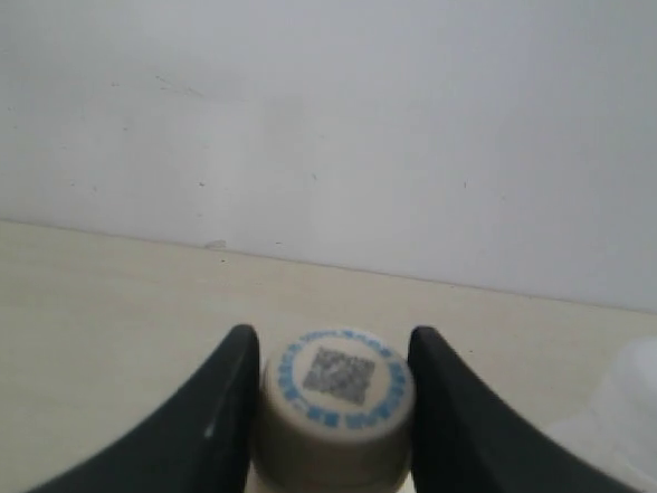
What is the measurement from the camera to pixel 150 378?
38.0cm

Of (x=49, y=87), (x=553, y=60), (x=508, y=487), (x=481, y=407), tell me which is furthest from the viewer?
(x=49, y=87)

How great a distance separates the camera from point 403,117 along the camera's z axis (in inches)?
16.58

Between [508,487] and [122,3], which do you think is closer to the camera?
[508,487]

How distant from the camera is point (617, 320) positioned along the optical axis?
19.14 inches

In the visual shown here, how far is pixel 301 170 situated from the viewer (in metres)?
0.458

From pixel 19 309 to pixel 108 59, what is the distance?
0.655 ft

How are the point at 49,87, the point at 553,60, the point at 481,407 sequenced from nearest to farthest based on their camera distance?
the point at 481,407, the point at 553,60, the point at 49,87

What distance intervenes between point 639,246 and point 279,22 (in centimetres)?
34.4

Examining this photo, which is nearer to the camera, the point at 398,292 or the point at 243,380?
the point at 243,380

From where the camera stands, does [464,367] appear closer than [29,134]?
Yes

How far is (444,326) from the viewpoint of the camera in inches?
17.93

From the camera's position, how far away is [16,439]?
1.088 feet

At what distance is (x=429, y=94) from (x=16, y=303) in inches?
13.77

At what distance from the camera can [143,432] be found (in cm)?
7.9

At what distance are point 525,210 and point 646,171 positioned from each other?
0.092 m

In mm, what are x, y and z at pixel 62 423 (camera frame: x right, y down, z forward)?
(-161, 106, 345)

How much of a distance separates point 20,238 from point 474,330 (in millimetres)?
402

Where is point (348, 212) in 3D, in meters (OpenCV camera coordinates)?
(0.017, -0.029, 0.477)

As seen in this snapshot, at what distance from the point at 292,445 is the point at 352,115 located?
1.169 feet

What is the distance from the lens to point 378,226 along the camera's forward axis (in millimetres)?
481

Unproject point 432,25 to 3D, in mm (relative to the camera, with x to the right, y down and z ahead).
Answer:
(73, -155, 380)

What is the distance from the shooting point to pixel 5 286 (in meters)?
0.442
